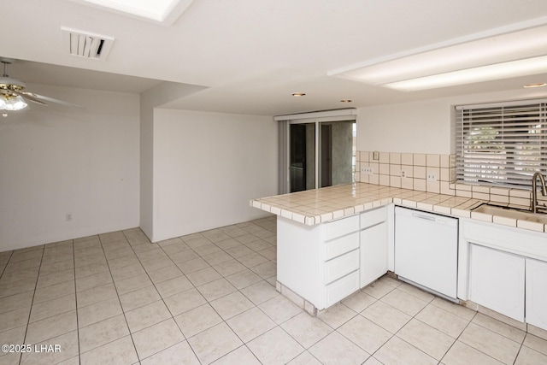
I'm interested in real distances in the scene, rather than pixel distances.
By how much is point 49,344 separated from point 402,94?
3.72 meters

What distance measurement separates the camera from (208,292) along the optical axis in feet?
9.10

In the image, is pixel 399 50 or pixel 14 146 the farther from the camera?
pixel 14 146

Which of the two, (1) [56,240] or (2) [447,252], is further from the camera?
(1) [56,240]

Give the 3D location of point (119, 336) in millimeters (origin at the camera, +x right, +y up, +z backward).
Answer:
(-1195, -1191, -2145)

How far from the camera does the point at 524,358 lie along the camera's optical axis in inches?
74.0

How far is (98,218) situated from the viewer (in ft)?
14.9

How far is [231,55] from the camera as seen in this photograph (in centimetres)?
171

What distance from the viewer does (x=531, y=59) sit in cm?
176

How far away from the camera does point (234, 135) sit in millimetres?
4910

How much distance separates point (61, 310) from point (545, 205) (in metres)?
4.37

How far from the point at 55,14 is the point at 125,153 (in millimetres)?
3859

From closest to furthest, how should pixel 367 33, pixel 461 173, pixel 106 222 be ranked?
pixel 367 33 → pixel 461 173 → pixel 106 222

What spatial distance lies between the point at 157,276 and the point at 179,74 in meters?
2.22

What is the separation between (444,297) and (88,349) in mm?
2985

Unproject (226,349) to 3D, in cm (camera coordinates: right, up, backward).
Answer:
(-34, -120, -200)

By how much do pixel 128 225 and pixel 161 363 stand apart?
347cm

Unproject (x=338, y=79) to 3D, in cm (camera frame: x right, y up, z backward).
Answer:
(52, 82, -220)

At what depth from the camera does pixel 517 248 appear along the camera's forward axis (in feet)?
6.82

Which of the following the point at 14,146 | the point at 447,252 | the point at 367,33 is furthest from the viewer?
the point at 14,146

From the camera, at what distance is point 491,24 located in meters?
1.24

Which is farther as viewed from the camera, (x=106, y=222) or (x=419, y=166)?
(x=106, y=222)

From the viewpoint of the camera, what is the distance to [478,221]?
2.28 metres
